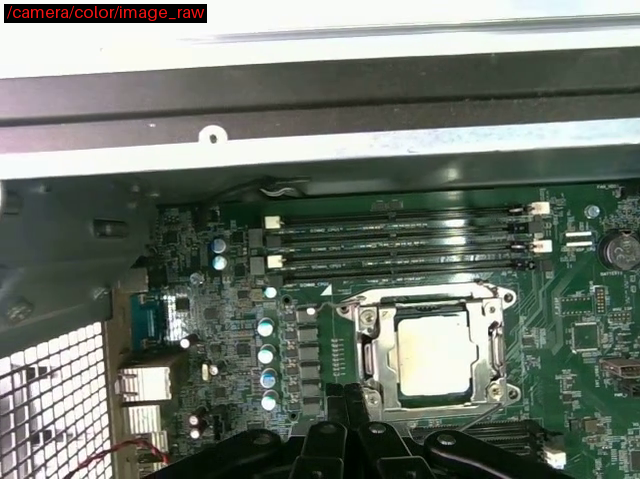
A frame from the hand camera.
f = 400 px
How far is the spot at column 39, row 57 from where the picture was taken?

The depth is 24.1 cm.

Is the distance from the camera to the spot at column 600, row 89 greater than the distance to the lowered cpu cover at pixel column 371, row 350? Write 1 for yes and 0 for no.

0

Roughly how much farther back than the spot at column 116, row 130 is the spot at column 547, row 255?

13.7 cm, approximately.

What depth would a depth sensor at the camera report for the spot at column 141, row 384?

It's roughly 19.3 cm from the lens.

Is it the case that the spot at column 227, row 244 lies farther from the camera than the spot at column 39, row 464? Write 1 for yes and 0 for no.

1

